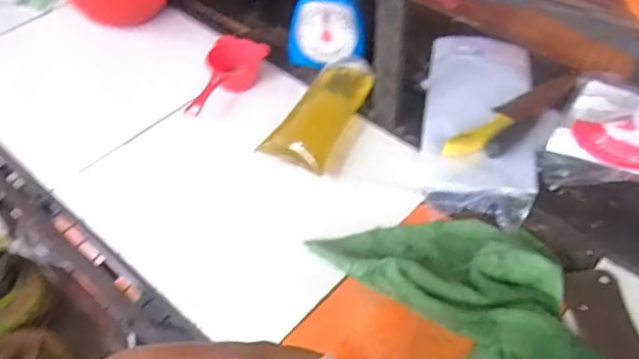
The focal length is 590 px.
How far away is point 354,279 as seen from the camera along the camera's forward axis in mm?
723

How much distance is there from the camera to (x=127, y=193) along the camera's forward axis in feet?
2.714

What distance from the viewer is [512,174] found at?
0.816m

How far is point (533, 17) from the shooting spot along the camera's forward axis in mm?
981

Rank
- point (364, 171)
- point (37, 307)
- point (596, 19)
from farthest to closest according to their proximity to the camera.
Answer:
point (37, 307), point (364, 171), point (596, 19)

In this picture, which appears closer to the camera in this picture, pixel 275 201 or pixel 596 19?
pixel 596 19

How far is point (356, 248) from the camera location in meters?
0.749

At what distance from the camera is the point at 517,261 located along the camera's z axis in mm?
704

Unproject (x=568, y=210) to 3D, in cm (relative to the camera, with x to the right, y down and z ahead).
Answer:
(33.8, 4.2, 80.8)

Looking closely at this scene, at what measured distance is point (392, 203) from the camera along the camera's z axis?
2.662ft

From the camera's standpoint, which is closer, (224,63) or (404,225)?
(404,225)

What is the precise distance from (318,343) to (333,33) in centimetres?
50.5

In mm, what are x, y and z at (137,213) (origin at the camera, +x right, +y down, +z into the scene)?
(-247, 46, 807)

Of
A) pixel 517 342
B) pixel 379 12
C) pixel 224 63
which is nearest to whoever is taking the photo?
pixel 517 342

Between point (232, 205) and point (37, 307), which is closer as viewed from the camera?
point (232, 205)

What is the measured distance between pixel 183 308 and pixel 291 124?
0.984 feet

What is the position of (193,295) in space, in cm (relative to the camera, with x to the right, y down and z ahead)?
(-15.7, 14.5, 74.2)

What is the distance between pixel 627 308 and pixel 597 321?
4.6 cm

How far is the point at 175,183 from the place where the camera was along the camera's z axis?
82.6cm

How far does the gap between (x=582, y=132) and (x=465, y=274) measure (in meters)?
0.271

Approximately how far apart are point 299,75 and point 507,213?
0.439 m

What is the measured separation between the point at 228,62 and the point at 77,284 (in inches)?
36.06

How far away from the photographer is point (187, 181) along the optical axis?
0.827m
